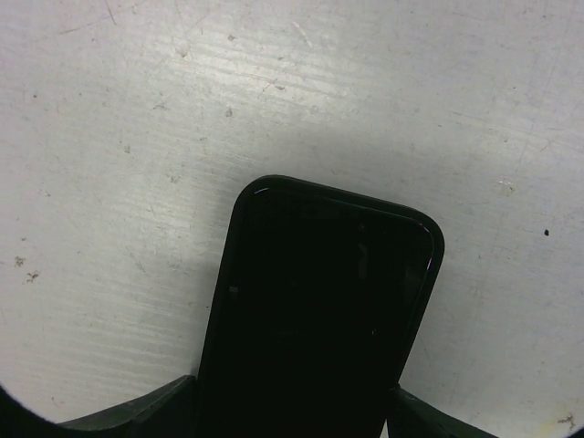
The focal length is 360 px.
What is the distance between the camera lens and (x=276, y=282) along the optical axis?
12.2 centimetres

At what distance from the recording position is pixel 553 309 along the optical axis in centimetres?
13.6

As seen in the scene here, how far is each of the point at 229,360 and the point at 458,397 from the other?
0.098 metres

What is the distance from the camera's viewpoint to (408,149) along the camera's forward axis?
0.117 m

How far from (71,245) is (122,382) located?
0.062 meters

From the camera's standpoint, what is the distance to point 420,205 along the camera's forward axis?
0.402 ft

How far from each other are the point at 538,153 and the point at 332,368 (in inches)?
3.98

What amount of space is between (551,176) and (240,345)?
122mm

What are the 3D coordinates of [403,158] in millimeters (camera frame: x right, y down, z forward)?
(37, -19, 118)

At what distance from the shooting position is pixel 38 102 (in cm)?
11.2

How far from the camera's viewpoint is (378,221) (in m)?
0.117

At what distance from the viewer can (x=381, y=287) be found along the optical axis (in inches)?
4.80

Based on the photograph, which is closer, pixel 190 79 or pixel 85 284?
pixel 190 79

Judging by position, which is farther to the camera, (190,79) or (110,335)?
(110,335)

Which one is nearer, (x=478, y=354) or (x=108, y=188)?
(x=108, y=188)

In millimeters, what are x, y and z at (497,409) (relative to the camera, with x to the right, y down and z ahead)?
(88, 82, 151)

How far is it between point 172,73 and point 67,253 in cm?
7.5

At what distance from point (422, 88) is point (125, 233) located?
11.0 centimetres

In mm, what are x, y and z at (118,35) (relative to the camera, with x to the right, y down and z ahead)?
(-51, -54, 106)

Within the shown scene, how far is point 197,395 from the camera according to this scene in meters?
0.134

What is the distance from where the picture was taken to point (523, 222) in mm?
125
